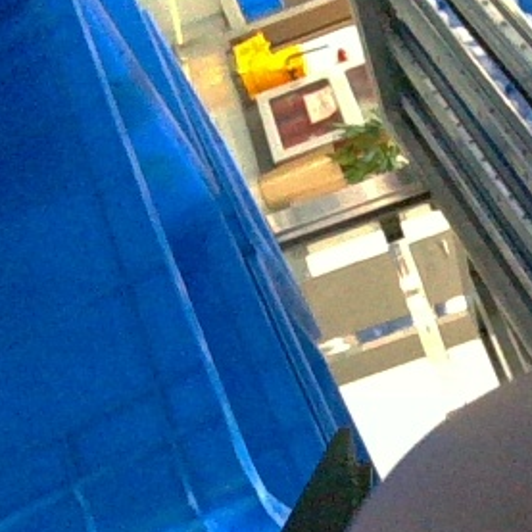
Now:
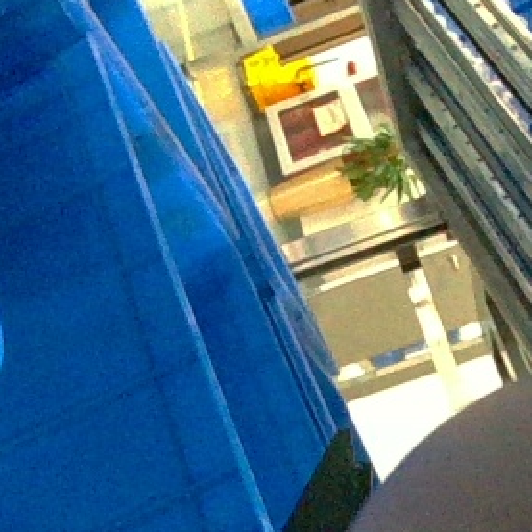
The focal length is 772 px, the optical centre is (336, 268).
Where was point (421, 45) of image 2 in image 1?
[401, 12]
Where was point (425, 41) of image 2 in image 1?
[404, 8]
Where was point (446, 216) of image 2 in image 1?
[428, 185]
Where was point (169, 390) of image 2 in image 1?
[139, 296]
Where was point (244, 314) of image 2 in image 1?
[224, 264]
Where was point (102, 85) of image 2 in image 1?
[77, 22]
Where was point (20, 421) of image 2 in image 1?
out of view
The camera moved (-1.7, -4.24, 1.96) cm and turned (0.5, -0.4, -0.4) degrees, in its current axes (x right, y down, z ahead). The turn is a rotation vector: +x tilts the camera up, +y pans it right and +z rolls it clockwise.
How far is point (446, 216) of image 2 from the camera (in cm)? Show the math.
Same point in image 1: (428, 185)
Lens distortion: small
Without the rotation = (428, 185) rotated by (-0.5, 0.4, 0.4) degrees = (434, 192)
Shift in y = 192 - 216 = -24 px
Pixels from centre = 192 - 268 = -76 px
Depth = (focal length · move down - pixels from centre · move ahead) / shift = (772 · (-4.24) - (-76) · 1.96) / (-24) = (-3273.28 - (-148.96)) / (-24) = -3124.32 / (-24) = 130.2 cm
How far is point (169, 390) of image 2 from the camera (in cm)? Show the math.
Same point in image 1: (139, 296)
Lens distortion: small
Without the rotation = (139, 296) rotated by (-0.5, 0.4, 0.4) degrees = (144, 301)
Shift in y = 301 - 390 = -89 px
Pixels from centre = 301 - 268 = 33 px
Depth = (focal length · move down - pixels from centre · move ahead) / shift = (772 · (-4.24) - 33 · 1.96) / (-89) = (-3273.28 - 64.68) / (-89) = -3337.96 / (-89) = 37.5 cm
